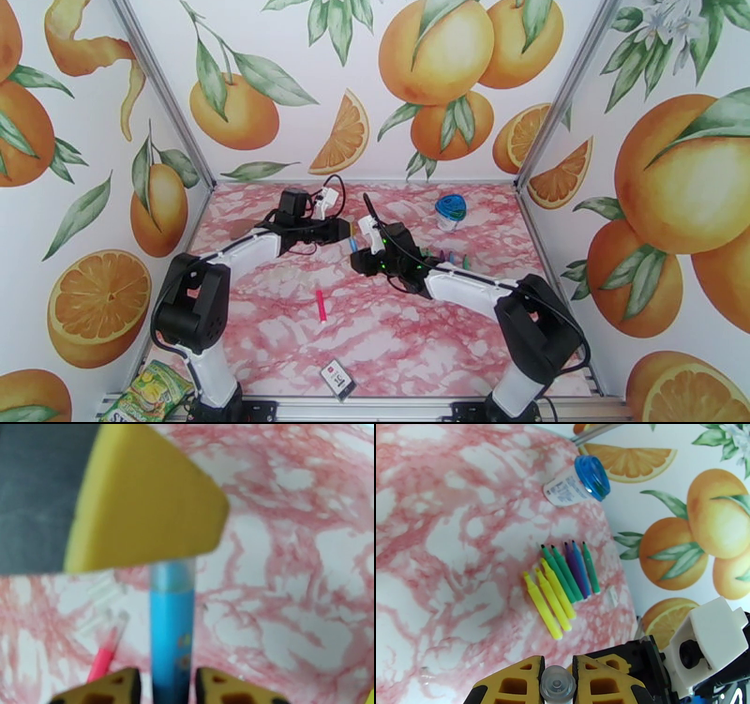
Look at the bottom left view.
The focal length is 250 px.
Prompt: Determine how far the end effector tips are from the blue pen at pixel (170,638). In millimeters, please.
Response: 29 mm

